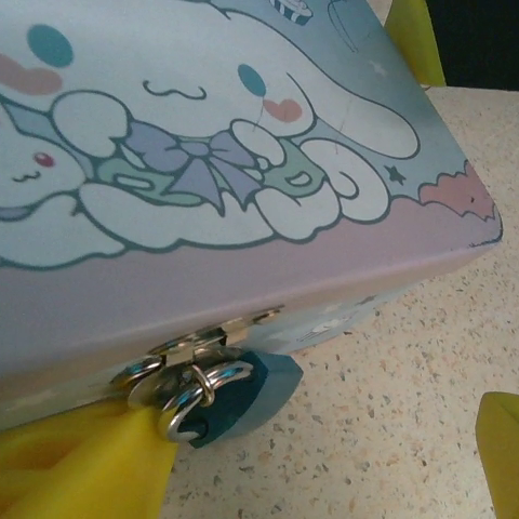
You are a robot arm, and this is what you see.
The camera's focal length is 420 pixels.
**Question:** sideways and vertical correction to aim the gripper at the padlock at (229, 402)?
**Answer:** Left: 0.8 inches, up: 0.2 inches

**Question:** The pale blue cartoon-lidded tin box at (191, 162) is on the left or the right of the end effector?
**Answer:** Left

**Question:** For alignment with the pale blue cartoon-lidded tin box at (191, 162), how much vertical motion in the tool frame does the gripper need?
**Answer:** Up: 2.3 inches

